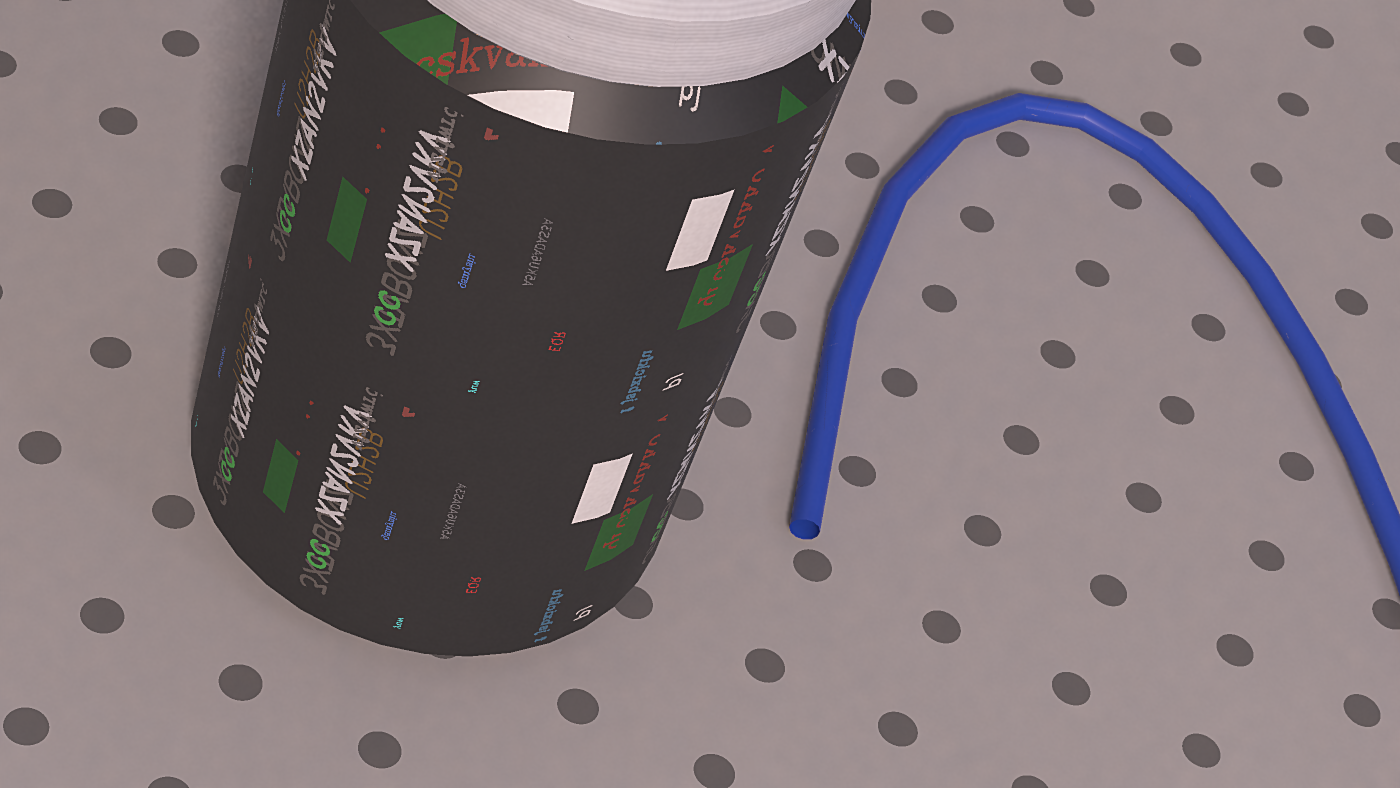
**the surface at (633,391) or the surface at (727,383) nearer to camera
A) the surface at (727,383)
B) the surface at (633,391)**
B)

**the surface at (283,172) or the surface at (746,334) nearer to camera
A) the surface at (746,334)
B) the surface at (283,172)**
B)

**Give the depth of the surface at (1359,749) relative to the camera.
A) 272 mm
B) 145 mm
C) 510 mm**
C)

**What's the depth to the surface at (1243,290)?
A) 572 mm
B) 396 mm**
A)

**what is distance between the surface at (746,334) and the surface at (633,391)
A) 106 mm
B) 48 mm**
A)

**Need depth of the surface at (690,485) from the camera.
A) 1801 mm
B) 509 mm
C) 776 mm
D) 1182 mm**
B)

